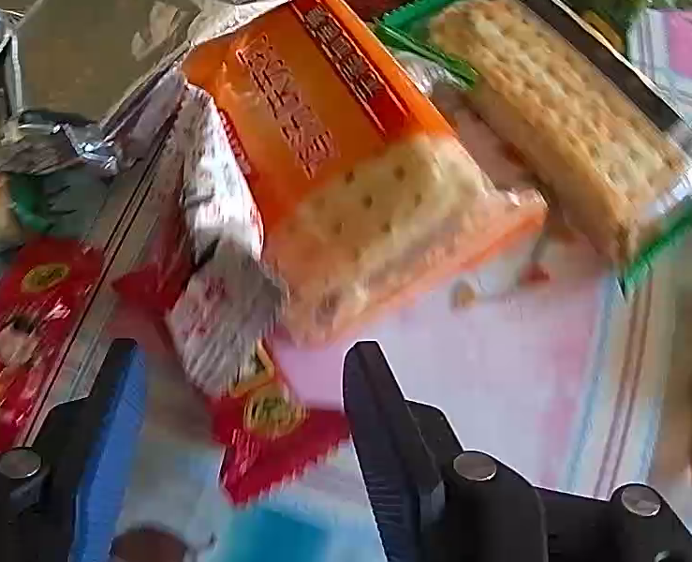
How much distance separates the camera from point (156, 228)? -> The depth is 6.3 inches.
How much distance separates the camera from point (276, 328)? -> The depth is 5.9 inches.
How much distance separates the camera from point (301, 47)? -> The depth is 5.5 inches.
How much distance separates the camera from point (484, 194)? -> The depth is 5.0 inches.
How much distance separates the camera from point (352, 214)? -> The depth is 5.1 inches.
How much distance separates the camera from point (383, 207)? -> The depth is 5.0 inches.
what depth is point (632, 55) at -> The depth is 7.0 inches.
